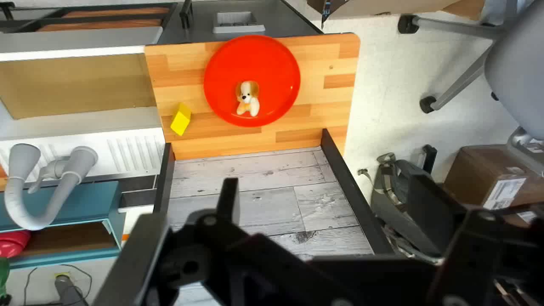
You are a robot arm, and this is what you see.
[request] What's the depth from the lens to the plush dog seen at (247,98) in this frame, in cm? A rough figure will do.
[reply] 57 cm
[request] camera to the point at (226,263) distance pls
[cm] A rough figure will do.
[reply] 10 cm
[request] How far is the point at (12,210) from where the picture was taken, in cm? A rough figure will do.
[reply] 43 cm
